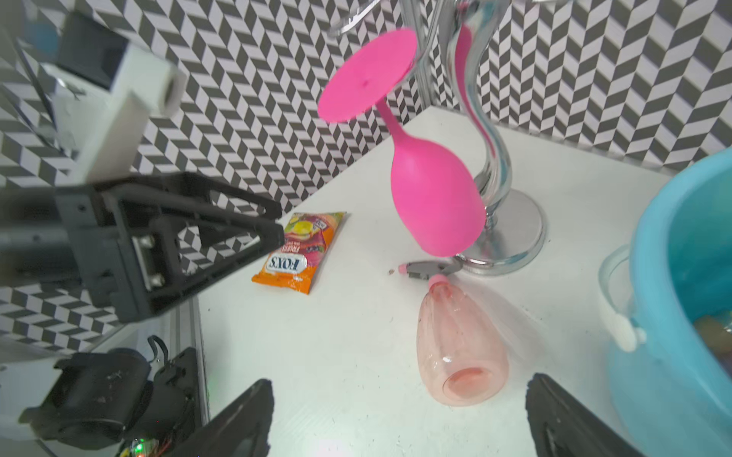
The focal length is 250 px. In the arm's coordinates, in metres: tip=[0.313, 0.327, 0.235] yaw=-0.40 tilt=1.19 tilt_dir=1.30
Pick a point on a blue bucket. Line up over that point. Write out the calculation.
Blue bucket: pixel (682, 398)
Spot straight below the gripper: (452, 441)
Gap right in the picture ≈ 0.130 m
Gap up in the picture ≈ 0.005 m
Picture right, in the arm's axes = (cos(yaw), sin(yaw)) = (cos(-0.40), sin(-0.40)) = (0.921, -0.389)
Picture up, in the arm's axes = (-sin(yaw), cos(yaw)) = (0.389, 0.921)
Move = gap right × picture right + gap up × picture up = 0.130 × (0.921, -0.389) + 0.005 × (0.389, 0.921) = (0.122, -0.046) m
Goal = tip + move = (0.313, 0.327) + (0.122, -0.046) = (0.435, 0.281) m
Length of the move = √(0.122² + (-0.046)²) = 0.130 m
Lined up before moving (within 0.02 m)? 0.130 ≥ 0.02, so no
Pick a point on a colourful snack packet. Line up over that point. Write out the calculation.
Colourful snack packet: pixel (291, 265)
Spot straight below the gripper: (452, 441)
Gap right in the picture ≈ -0.237 m
Gap up in the picture ≈ 0.230 m
Picture right, in the arm's axes = (cos(yaw), sin(yaw)) = (cos(-0.40), sin(-0.40)) = (0.921, -0.389)
Picture up, in the arm's axes = (-sin(yaw), cos(yaw)) = (0.389, 0.921)
Move = gap right × picture right + gap up × picture up = -0.237 × (0.921, -0.389) + 0.230 × (0.389, 0.921) = (-0.129, 0.304) m
Goal = tip + move = (0.313, 0.327) + (-0.129, 0.304) = (0.184, 0.631) m
Length of the move = √((-0.129)² + 0.304²) = 0.330 m
Lined up before moving (within 0.02 m)? 0.330 ≥ 0.02, so no
